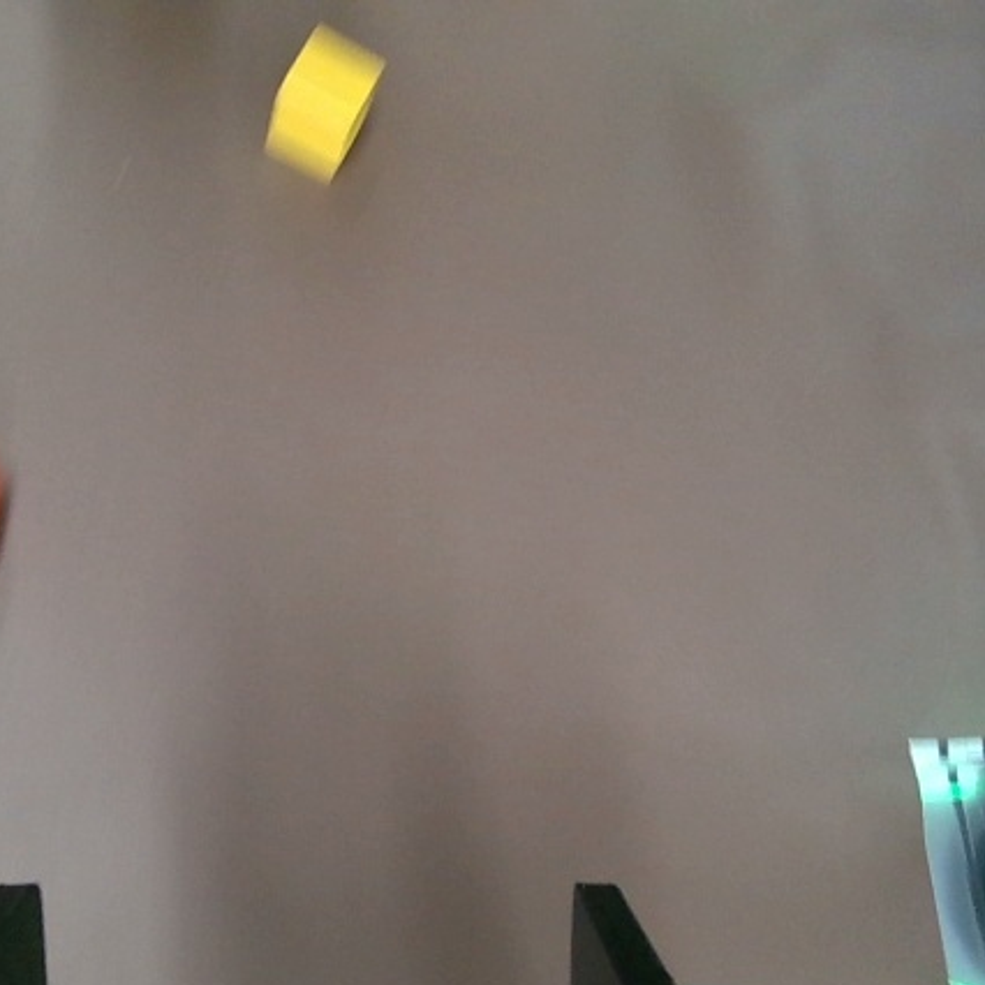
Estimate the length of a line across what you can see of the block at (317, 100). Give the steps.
Real size ≈ 5.4 cm
Edges: (282, 83), (361, 122)
Size in pixels = √((361 - 282)² + (122 - 83)²) = 88 px
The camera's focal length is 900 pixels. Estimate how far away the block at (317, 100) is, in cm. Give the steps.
Distance = focal length × real size / size in pixels = 900 × 5.4 / 88 = 55.2 cm
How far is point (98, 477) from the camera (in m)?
0.51
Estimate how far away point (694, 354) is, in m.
0.63
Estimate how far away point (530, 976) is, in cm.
50.2
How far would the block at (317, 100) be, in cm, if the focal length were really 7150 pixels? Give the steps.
Distance = focal length × real size / size in pixels = 7150 × 5.4 / 88 = 438.8 cm
